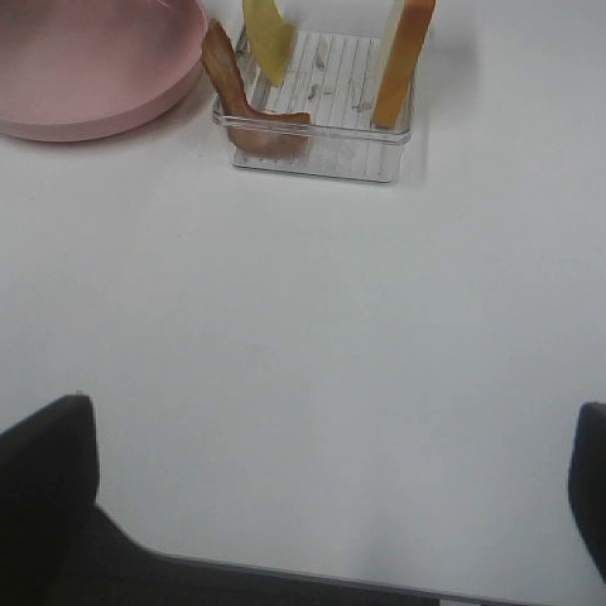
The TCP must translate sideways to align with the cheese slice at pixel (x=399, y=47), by 0.046 m to the right.
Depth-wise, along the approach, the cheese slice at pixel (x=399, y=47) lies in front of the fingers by 0.345 m.
